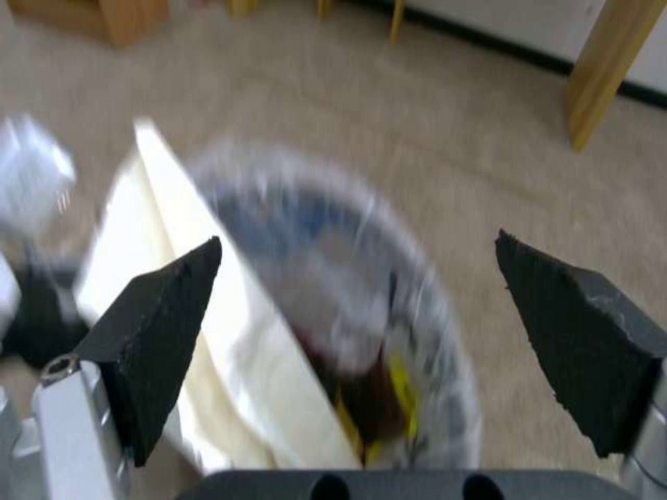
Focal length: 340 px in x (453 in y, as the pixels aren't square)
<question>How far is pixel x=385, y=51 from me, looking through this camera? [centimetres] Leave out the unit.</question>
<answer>124.3</answer>
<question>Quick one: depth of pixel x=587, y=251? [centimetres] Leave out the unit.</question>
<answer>84.2</answer>
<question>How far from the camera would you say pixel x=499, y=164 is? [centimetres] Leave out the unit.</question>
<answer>97.7</answer>
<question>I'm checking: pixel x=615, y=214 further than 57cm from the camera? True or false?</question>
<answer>true</answer>
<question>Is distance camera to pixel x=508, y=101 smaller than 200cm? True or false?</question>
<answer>true</answer>
